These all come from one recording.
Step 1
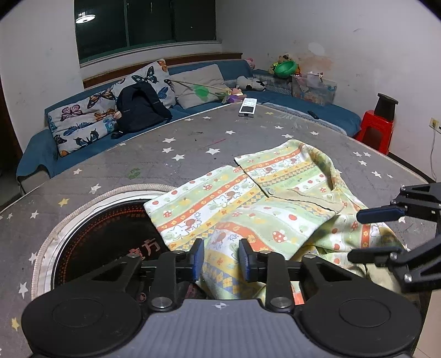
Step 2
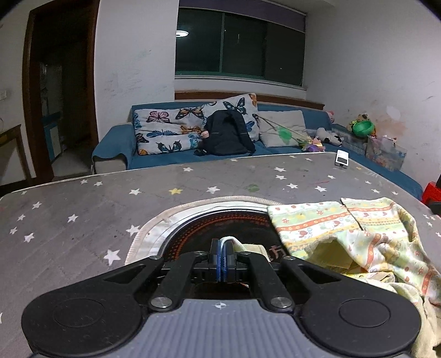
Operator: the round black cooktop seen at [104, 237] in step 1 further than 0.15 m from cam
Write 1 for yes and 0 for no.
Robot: 1
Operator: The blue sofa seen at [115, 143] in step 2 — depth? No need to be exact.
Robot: About 1.1 m
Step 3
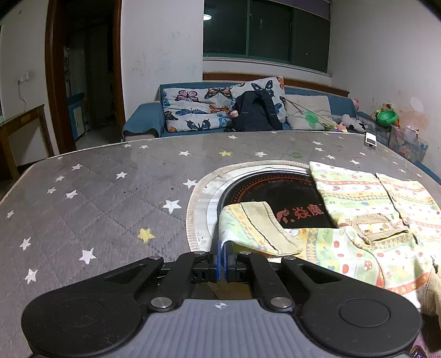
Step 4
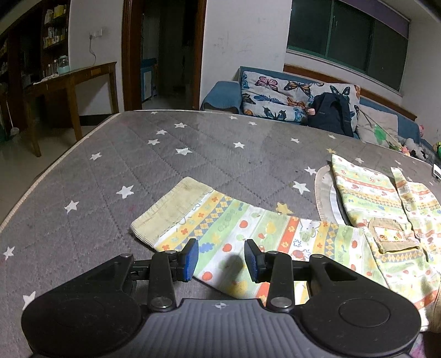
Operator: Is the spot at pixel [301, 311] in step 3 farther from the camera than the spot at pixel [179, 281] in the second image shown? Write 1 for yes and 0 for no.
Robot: 0
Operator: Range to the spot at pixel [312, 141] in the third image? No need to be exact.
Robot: About 0.5 m
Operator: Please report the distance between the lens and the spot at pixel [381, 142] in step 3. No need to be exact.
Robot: About 1.7 m
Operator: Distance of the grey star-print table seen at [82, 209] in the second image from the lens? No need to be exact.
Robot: About 0.3 m
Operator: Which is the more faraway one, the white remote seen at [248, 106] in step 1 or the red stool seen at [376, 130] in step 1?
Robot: The red stool
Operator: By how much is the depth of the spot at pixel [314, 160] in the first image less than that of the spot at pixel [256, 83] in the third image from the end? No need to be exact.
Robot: 2.0 m
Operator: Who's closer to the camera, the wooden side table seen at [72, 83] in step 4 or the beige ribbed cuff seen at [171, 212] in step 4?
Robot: The beige ribbed cuff
